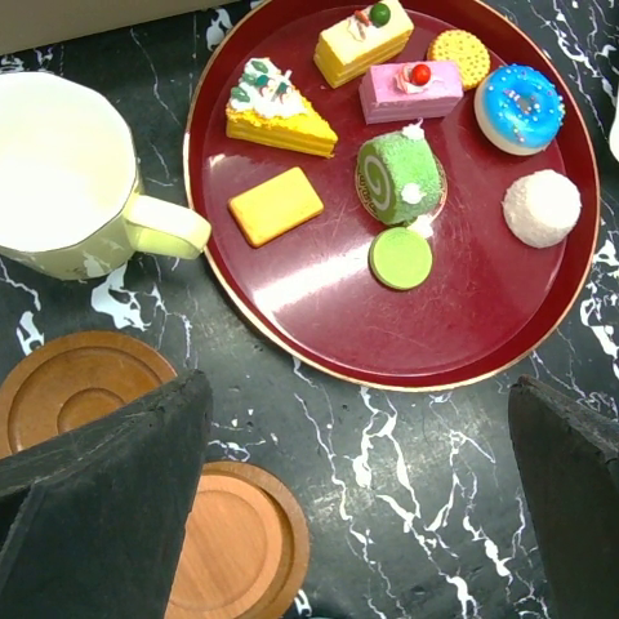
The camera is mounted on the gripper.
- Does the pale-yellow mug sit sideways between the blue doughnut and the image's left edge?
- yes
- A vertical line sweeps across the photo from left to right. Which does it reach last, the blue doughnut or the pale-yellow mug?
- the blue doughnut
